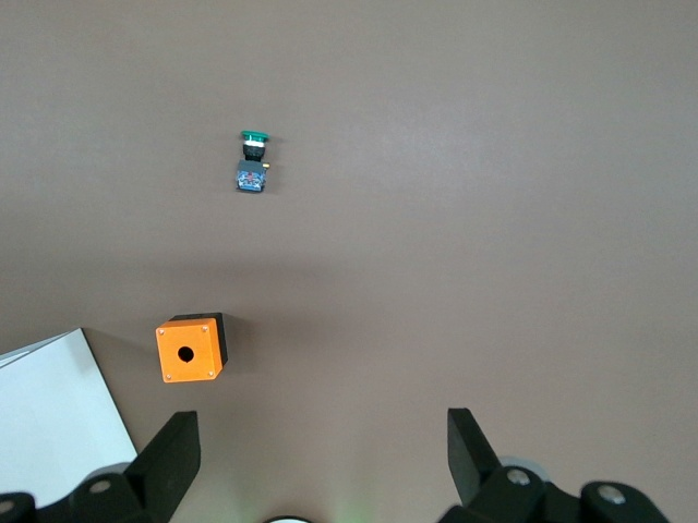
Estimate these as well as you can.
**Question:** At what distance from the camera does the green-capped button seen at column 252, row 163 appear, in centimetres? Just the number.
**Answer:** 56.0

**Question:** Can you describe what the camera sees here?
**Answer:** A plain greyish-beige surface holds a small push-button switch with a green cap and an orange and black box with a round hole in its face. A white, flat-sided object sits at the left edge. Two black gripper fingers reach in from the bottom.

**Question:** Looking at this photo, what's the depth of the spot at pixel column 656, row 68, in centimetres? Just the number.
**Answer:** 56.7

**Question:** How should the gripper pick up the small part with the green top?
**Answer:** Close the fingers gently on the sides of its body, and avoid pressing on the green cap.

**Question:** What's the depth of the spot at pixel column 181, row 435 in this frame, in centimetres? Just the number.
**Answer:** 13.4

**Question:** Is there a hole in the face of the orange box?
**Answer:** Yes, there is a round, dark hole in the middle of its orange face.

